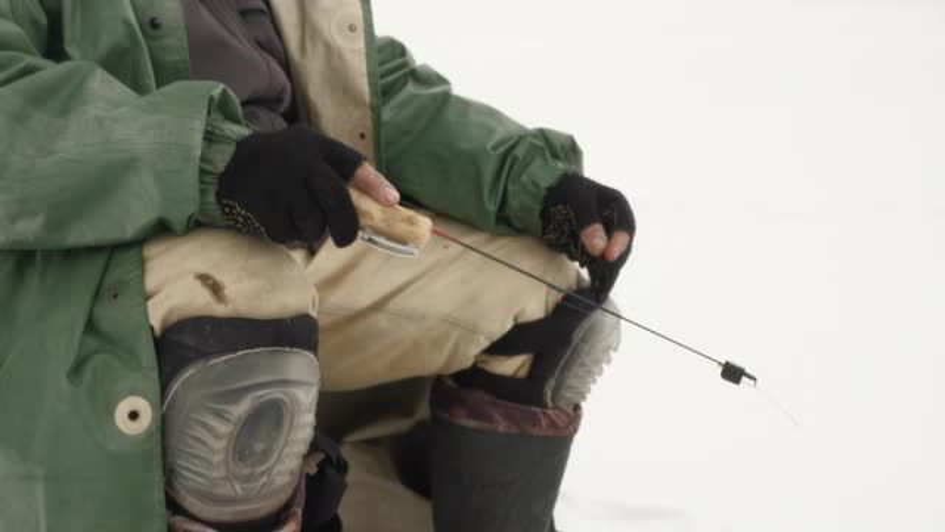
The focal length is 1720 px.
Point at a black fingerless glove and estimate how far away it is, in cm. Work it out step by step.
Location: (291, 186)
Edges: (220, 179), (350, 197)
Apparent size = sqrt((350 - 220)^2 + (197 - 179)^2) = 131 px
True size: about 11.4 cm
Depth = focal length * true size / apparent size = 1720 * 11.4 / 131 = 149.7 cm
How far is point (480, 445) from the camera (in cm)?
183.8
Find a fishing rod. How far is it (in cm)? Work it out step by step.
Location: (725, 373)
Edges: (433, 228), (755, 382)
Apparent size = sqrt((755 - 433)^2 + (382 - 228)^2) = 357 px
True size: about 36.8 cm
Depth = focal length * true size / apparent size = 1720 * 36.8 / 357 = 177.3 cm
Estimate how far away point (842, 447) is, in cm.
245.7
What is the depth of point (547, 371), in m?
1.83
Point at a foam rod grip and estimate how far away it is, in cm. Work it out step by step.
Location: (392, 220)
Edges: (352, 200), (428, 238)
Apparent size = sqrt((428 - 352)^2 + (238 - 200)^2) = 85 px
True size: about 7.6 cm
Depth = focal length * true size / apparent size = 1720 * 7.6 / 85 = 153.8 cm
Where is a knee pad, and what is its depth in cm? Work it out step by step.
Location: (236, 413)
Edges: (222, 522), (250, 319)
Apparent size = sqrt((250 - 222)^2 + (522 - 319)^2) = 205 px
True size: about 18.2 cm
Depth = focal length * true size / apparent size = 1720 * 18.2 / 205 = 152.7 cm
